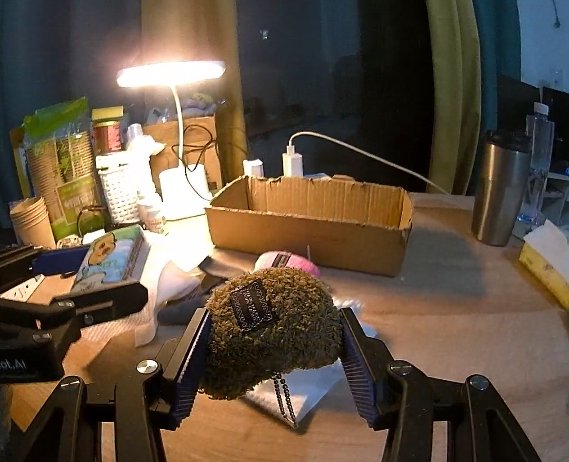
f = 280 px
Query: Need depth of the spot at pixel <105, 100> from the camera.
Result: 55.4 cm
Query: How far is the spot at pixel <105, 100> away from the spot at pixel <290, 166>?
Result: 52.6 cm
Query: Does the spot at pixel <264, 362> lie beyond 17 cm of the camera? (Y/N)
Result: N
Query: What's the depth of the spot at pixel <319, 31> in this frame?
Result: 75.5 cm
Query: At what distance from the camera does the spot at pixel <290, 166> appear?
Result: 51.6 cm
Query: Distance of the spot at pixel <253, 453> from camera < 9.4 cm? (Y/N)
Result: N
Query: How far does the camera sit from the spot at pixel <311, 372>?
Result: 19.3 cm
